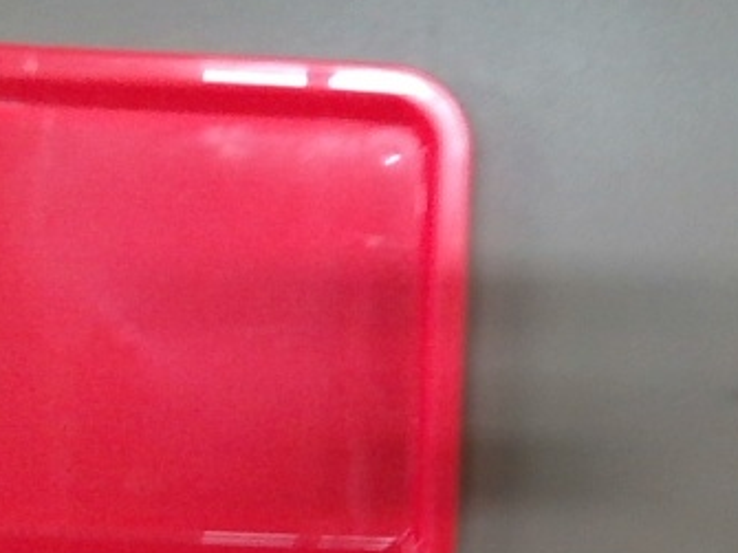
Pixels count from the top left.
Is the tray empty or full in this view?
The part of the tray in view is empty.
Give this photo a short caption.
Corner of a shiny red tray
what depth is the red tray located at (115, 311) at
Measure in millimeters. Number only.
444
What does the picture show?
A blurry close-up shows the rounded corner of a glossy red plastic tray or container on a plain grey surface.
